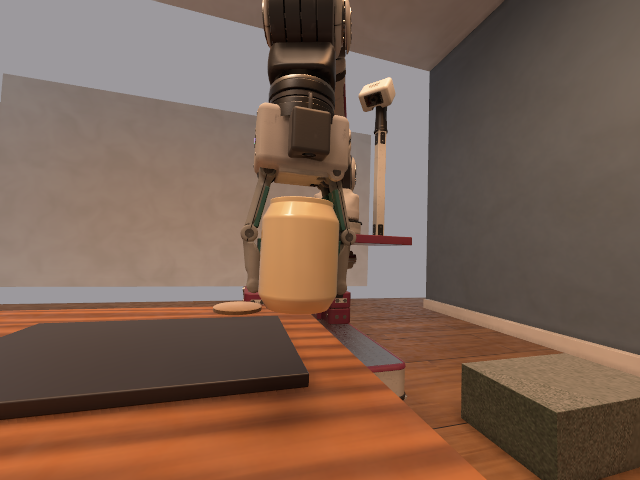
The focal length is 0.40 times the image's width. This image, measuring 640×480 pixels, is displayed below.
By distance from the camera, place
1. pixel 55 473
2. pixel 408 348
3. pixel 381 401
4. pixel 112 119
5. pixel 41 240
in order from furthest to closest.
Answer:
pixel 112 119 > pixel 41 240 > pixel 408 348 > pixel 381 401 > pixel 55 473

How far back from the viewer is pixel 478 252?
2501 mm

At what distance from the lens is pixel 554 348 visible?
180.4 centimetres

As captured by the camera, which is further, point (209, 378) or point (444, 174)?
point (444, 174)

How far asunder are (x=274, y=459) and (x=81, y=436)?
0.147 metres

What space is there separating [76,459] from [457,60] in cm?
374.7

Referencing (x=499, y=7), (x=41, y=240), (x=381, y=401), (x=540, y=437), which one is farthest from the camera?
(x=41, y=240)

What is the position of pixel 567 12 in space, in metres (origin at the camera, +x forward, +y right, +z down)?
(1.883, 1.726, -1.586)

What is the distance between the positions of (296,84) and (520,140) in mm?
2615

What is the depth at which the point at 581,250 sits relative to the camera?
1.743 meters

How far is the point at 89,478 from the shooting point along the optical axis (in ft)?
0.541

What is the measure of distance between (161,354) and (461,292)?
112.71 inches

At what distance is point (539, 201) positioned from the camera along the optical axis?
6.576ft

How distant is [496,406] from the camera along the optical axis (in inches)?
34.22

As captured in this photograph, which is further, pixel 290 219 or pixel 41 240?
pixel 41 240

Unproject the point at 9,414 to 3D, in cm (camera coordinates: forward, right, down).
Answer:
(21.6, -24.9, 14.0)

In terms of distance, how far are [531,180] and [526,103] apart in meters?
0.625

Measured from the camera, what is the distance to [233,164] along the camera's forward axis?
4407mm

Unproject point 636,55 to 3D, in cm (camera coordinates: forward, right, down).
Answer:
(153.6, 180.0, -104.9)

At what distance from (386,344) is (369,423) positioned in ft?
5.596

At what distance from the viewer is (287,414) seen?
23.6 centimetres

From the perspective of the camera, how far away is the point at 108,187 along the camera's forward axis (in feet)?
12.837

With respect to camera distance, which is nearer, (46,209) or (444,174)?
(444,174)
